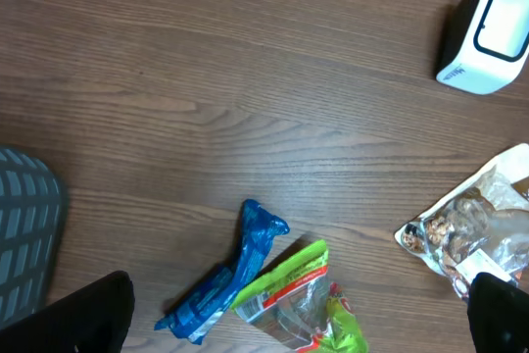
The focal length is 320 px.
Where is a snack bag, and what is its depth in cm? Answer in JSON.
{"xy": [291, 303], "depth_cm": 34.5}
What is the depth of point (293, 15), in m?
0.411
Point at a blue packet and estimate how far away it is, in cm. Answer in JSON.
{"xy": [193, 317], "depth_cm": 34.2}
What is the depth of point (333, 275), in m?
0.411
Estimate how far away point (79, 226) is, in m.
0.360
